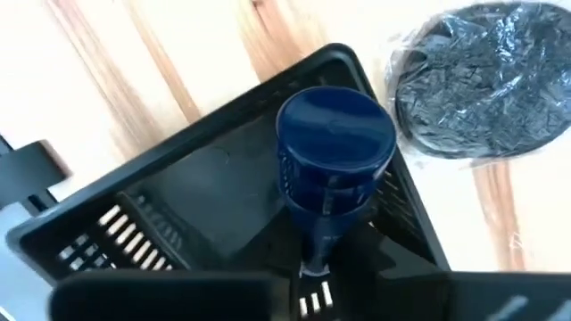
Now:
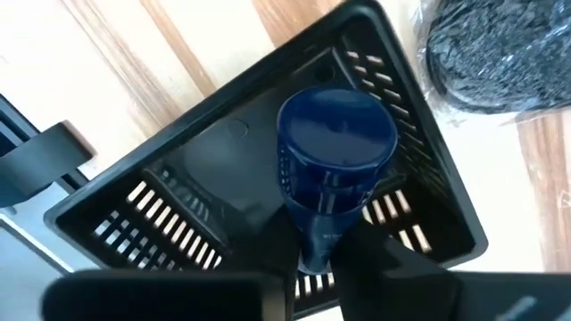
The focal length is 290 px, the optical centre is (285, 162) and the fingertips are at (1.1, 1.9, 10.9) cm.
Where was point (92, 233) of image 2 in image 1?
[56, 256]
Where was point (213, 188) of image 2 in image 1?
[190, 216]
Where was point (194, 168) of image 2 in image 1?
[172, 194]
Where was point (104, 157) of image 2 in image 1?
[79, 178]
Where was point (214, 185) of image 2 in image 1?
[192, 211]
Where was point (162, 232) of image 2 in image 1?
[132, 259]
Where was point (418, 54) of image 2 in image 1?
[388, 102]
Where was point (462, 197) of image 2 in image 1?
[427, 227]
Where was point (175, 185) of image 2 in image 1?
[150, 211]
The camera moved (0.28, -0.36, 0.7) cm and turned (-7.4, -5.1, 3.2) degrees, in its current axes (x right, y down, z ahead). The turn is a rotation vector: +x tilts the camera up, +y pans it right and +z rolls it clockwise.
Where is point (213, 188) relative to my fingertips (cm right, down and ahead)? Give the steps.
Match in image 1: (190, 216)
Lens distortion: small
Corrected for the turn = (190, 216) rotated by (7.4, 5.1, -3.2) degrees = (221, 181)
Shift in x = 221 - 213 = 8 px, too small to triangulate
Estimated depth ~ 16.6 cm
Right of the camera = (x - centre x) * depth / focal length = (213 - 285) * 16.6 / 290 = -4.1 cm
Down from the camera = (y - centre y) * depth / focal length = (188 - 162) * 16.6 / 290 = 1.5 cm
Offset = (right, down, depth) - fingertips = (-4.1, 1.5, 16.6) - (1.1, 1.9, 10.9) = (-5.2, -0.4, 5.7) cm
Between the fingers? no
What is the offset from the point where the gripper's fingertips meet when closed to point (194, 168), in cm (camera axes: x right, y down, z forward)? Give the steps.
Match in image 1: (172, 194)
Lens distortion: small
Corrected for the turn = (172, 194) rotated by (7.4, 5.1, -3.2) degrees = (202, 161)
Shift in x = 202 - 194 = 8 px, too small to triangulate
Estimated depth ~ 16.1 cm
Right of the camera = (x - centre x) * depth / focal length = (194 - 285) * 16.1 / 290 = -5.1 cm
Down from the camera = (y - centre y) * depth / focal length = (168 - 162) * 16.1 / 290 = 0.3 cm
Offset = (right, down, depth) - fingertips = (-5.1, 0.3, 16.1) - (1.1, 1.9, 10.9) = (-6.2, -1.6, 5.2) cm
Between the fingers? no
